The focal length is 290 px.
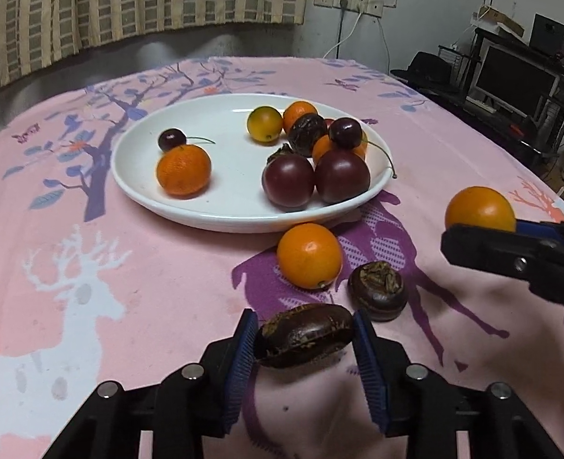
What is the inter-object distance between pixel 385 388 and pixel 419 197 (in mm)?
222

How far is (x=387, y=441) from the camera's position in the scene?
0.104 m

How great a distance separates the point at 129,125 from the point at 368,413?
0.409 meters

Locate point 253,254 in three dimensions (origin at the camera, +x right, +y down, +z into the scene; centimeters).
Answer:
(-1.9, 1.6, 18.9)

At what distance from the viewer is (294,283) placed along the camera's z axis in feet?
0.538

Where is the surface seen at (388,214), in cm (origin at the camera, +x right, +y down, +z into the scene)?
(8.8, -1.3, 23.0)

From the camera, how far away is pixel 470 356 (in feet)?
0.447

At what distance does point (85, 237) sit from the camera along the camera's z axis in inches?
7.55

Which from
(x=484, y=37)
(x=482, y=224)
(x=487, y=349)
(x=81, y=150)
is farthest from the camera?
(x=484, y=37)

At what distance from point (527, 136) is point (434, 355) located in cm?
108.2

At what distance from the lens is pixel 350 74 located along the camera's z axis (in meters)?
0.588

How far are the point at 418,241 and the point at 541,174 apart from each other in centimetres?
117.3

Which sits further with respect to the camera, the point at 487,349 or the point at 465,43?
the point at 465,43

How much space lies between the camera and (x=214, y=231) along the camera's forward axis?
7.83 inches

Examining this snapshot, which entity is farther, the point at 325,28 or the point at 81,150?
the point at 325,28

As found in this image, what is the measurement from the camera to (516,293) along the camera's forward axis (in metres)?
0.170

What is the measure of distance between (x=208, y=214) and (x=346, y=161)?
10.1cm

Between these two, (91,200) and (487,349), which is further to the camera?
(91,200)

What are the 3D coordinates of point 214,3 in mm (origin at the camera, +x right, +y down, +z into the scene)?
(-257, -803, 779)

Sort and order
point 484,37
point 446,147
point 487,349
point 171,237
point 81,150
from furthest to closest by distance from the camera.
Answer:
point 484,37 → point 446,147 → point 81,150 → point 171,237 → point 487,349

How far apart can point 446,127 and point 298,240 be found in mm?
378

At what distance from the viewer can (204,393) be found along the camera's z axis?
2.75 inches

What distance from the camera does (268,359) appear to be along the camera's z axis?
9.6 centimetres
